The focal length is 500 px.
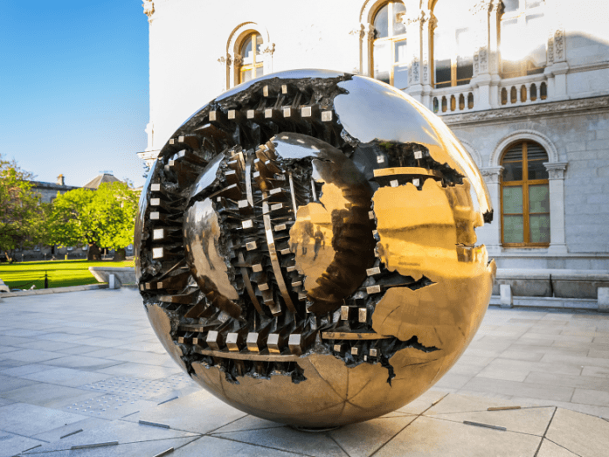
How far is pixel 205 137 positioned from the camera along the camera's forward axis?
339 cm

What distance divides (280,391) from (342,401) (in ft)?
1.23

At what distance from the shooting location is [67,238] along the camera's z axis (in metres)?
45.3

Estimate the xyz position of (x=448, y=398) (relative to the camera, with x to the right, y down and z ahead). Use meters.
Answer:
(1.30, 1.53, 4.47)

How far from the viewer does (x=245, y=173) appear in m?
3.12

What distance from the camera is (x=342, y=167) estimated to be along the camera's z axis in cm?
293

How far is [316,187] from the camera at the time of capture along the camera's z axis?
114 inches

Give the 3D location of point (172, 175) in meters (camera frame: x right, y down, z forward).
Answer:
(-0.94, -0.38, 3.51)

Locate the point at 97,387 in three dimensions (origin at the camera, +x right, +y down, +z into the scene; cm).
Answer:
(-231, 178, 553)

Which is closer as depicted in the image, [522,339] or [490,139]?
[522,339]

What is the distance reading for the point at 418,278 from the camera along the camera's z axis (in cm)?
281

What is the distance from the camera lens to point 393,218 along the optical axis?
280 cm

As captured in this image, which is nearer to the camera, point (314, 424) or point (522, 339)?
point (314, 424)

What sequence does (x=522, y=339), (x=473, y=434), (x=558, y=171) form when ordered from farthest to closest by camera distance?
(x=558, y=171) → (x=522, y=339) → (x=473, y=434)

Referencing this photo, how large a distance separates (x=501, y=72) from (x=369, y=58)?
4698 millimetres

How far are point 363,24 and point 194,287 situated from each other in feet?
55.5

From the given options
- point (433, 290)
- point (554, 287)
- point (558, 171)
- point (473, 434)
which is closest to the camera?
point (433, 290)

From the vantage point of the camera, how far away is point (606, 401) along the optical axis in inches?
190

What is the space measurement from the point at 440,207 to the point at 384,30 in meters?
17.2

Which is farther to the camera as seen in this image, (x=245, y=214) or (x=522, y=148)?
(x=522, y=148)

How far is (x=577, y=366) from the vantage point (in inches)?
245

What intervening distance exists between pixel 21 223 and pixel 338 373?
2933 cm

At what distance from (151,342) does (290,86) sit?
6.27m
